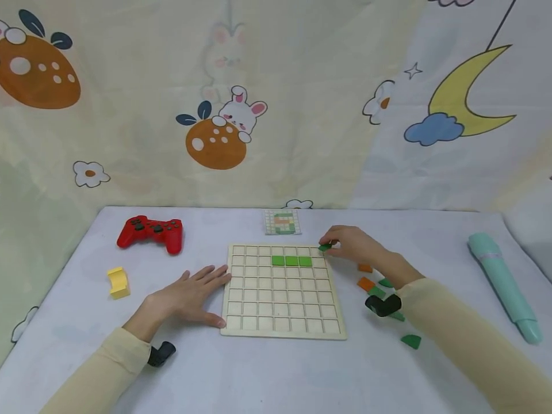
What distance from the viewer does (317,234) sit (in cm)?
66.0

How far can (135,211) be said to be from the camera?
0.670 metres

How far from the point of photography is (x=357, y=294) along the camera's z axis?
1.786 feet

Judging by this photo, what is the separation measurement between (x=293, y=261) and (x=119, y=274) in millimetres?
370

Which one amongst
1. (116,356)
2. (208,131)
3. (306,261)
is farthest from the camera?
(306,261)

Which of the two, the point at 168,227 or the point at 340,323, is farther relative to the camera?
the point at 168,227

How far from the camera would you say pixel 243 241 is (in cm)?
62.9

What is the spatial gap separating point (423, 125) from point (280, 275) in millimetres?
435

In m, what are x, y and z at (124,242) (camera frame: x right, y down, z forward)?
(-0.346, 0.090, 0.575)

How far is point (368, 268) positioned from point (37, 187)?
27.17 inches

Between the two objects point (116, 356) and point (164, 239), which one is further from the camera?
point (164, 239)

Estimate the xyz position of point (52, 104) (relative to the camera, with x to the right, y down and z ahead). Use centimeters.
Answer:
(-40.9, -21.2, 44.3)

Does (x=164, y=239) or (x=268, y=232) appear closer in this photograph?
(x=164, y=239)

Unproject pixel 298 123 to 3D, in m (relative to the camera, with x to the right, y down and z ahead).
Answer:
(0.041, -0.176, 0.520)

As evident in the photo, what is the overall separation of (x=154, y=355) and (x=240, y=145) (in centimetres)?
44.3

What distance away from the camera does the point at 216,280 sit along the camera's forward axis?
518 mm

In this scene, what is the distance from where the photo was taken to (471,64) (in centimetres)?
48.9

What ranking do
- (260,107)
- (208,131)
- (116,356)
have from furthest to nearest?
(208,131), (260,107), (116,356)

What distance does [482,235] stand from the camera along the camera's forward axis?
2.172 feet

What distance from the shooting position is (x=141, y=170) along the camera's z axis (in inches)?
23.90

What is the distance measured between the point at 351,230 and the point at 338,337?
0.210 meters

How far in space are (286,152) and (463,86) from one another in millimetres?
325

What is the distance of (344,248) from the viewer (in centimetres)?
51.5
